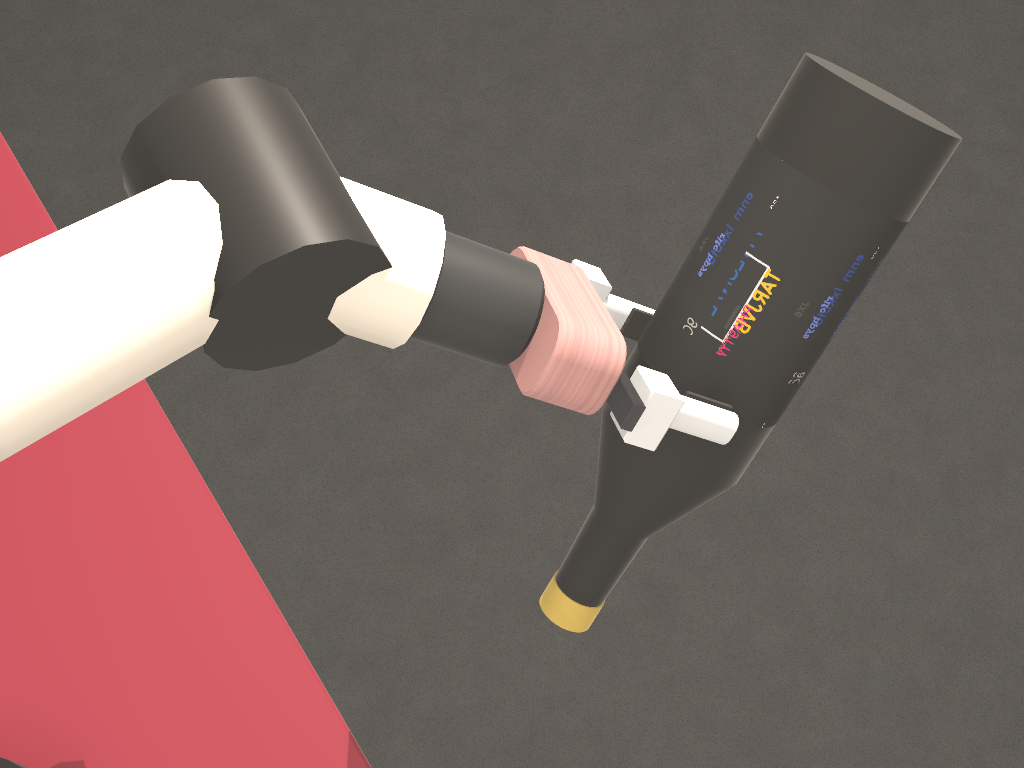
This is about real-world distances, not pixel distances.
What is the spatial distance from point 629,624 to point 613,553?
3.564ft

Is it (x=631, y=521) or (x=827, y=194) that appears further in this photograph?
(x=631, y=521)

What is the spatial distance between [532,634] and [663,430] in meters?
1.19

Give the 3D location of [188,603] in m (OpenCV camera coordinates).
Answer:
(-0.192, 0.130, 0.708)

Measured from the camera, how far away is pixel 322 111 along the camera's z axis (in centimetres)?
202.4

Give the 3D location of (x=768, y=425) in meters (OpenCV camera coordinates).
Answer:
(0.118, 0.019, 0.551)

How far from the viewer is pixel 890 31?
2.11 meters

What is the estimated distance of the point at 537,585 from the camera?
167.1 centimetres

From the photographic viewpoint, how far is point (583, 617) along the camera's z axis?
61.4 cm

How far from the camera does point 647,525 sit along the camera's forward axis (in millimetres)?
582

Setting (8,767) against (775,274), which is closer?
(775,274)

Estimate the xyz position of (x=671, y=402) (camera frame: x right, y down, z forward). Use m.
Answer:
(0.066, 0.008, 0.494)

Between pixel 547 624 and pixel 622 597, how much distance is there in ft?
0.37

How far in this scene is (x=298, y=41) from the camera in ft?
6.86

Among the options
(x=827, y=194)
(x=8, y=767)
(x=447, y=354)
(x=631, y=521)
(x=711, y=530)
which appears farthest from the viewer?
(x=447, y=354)

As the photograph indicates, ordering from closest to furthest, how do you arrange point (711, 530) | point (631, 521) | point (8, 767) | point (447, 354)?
point (631, 521) → point (8, 767) → point (711, 530) → point (447, 354)

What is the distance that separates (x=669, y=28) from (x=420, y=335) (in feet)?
5.72

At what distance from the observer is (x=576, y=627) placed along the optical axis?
0.62 meters

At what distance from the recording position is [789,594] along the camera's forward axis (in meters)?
1.67

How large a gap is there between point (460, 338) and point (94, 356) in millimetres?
156

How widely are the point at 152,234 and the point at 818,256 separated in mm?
269

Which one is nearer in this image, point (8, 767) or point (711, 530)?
point (8, 767)

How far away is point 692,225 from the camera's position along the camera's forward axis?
1.93m
